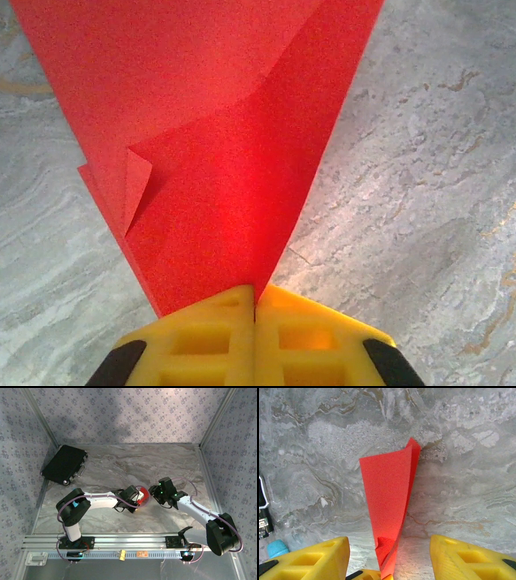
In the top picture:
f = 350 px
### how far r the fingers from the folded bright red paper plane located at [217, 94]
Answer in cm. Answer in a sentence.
Distance is 6cm.

